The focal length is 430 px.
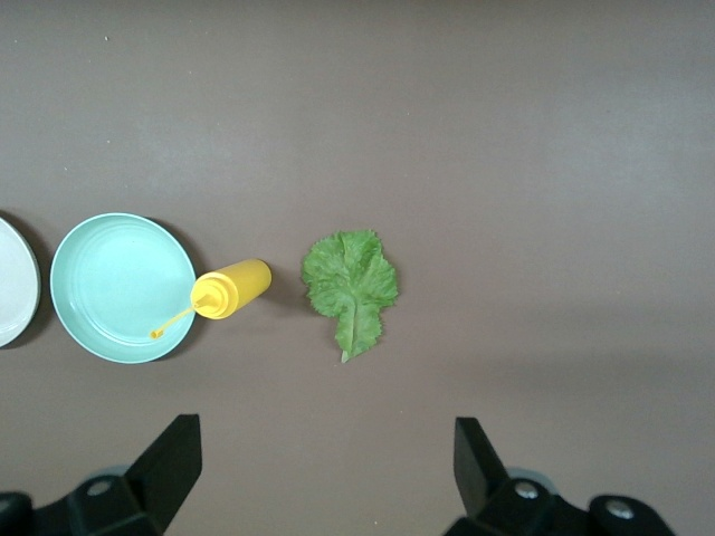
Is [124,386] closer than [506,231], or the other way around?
[506,231]

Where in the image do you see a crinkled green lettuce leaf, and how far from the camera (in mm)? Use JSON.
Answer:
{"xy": [352, 286], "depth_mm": 544}

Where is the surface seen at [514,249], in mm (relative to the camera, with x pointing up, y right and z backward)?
(25, 192, -539)

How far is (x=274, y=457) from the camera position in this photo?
602 millimetres

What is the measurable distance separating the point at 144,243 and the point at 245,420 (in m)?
0.28

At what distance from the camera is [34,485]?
2.085ft

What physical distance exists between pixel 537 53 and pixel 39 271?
705 mm

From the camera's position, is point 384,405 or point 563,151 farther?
point 384,405

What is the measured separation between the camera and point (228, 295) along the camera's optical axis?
0.42 metres

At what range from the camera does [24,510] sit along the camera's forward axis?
10.1cm

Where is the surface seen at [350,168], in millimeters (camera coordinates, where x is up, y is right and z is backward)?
(127, -13, -540)

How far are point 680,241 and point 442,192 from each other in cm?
29.6

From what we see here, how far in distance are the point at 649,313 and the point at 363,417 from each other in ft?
1.28

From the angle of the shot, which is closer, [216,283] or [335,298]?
[216,283]

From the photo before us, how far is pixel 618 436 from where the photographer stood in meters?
0.56

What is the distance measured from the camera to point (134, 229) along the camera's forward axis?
1.846ft

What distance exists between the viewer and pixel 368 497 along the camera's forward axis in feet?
1.97

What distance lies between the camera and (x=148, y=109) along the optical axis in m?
0.55
